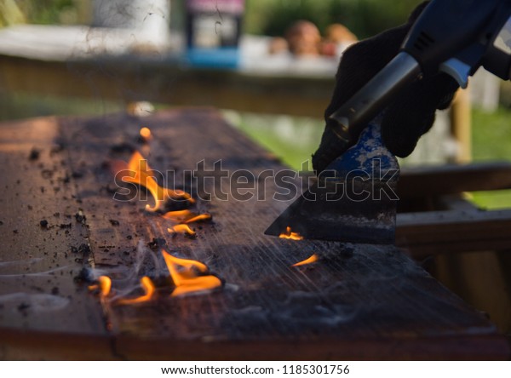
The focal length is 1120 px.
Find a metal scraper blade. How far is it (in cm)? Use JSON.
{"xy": [348, 197], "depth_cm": 80.6}
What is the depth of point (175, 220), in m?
0.87
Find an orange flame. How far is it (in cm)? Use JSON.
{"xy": [152, 183], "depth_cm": 97.1}
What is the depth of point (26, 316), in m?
0.68
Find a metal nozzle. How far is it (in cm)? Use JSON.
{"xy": [376, 95], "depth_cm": 73.6}
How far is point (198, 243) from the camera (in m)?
0.81
